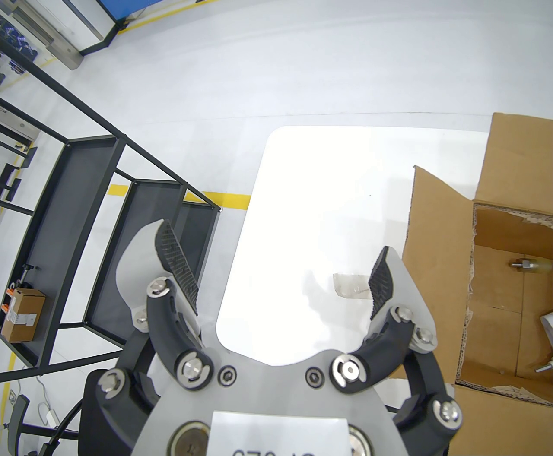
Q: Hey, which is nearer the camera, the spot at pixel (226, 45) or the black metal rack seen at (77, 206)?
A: black metal rack seen at (77, 206)
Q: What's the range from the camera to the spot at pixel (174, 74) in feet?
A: 6.1
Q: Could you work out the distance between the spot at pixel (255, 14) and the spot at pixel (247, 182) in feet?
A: 5.9
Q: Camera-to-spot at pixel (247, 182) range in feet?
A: 4.3
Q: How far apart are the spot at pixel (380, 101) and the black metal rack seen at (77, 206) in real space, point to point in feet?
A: 5.2
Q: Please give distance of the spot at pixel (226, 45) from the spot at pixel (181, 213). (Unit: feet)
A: 5.4
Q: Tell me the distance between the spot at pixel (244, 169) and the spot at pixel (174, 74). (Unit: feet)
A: 4.6
